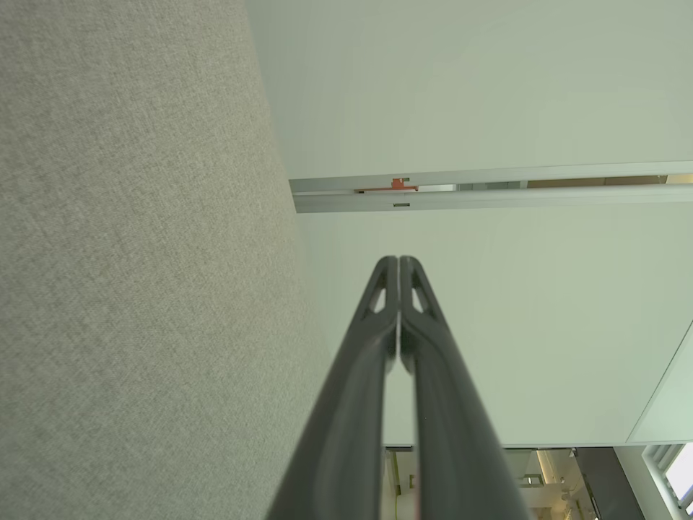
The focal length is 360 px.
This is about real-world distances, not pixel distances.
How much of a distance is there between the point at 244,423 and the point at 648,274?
0.88m

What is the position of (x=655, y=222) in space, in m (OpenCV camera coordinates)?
(0.640, -0.078, 0.652)

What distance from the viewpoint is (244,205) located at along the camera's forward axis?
11.75 inches

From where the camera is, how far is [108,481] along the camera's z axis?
0.18 metres

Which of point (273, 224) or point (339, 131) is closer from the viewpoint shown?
point (273, 224)

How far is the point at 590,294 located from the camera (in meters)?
0.78

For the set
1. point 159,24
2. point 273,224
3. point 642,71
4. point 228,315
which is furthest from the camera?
point 642,71

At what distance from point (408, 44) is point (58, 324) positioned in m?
0.62

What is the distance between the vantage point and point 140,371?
0.20 meters

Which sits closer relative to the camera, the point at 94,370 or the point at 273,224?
the point at 94,370

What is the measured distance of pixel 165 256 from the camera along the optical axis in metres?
0.21

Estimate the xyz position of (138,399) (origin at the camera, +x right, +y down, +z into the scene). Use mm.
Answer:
(-108, 73, 198)

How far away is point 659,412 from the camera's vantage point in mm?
942

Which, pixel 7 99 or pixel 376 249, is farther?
pixel 376 249

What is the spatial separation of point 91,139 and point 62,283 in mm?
66

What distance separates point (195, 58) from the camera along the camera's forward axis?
24.3cm

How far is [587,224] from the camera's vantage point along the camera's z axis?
2.258 ft

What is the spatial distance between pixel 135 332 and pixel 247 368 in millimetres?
118

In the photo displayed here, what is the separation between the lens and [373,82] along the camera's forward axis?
0.62 m

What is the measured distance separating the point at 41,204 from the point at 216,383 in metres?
0.16

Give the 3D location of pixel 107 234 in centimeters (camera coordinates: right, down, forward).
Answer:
(-11.4, -1.2, 18.0)

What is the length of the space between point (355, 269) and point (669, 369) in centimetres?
89.4

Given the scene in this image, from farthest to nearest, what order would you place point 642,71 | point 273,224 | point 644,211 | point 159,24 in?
point 644,211, point 642,71, point 273,224, point 159,24
